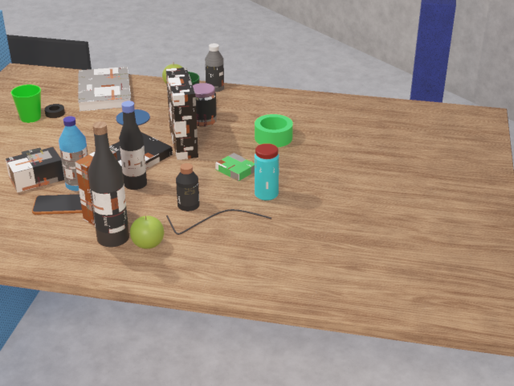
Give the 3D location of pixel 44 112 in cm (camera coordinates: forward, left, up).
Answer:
(242.6, 63.7, 24.0)

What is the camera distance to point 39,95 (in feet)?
7.711

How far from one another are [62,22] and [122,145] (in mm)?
3764

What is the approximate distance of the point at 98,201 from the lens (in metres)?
1.807

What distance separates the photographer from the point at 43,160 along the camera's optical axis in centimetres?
207.8

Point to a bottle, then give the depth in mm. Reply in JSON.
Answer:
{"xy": [187, 188], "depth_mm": 1959}

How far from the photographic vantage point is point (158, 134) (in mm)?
2316

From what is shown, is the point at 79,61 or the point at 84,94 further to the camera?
the point at 79,61

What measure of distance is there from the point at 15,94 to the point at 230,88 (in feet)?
2.148

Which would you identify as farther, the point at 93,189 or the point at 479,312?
the point at 93,189

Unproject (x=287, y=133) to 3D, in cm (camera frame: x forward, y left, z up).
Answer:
(225.0, -8.6, 16.4)

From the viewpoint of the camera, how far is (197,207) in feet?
6.583

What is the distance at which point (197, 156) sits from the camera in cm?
220.6

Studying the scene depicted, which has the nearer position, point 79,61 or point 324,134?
point 324,134

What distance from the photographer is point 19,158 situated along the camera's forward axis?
2088 mm

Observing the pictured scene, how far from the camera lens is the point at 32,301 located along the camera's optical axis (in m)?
3.112

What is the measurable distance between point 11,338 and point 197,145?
4.074ft

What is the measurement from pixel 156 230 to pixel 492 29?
2.967 m
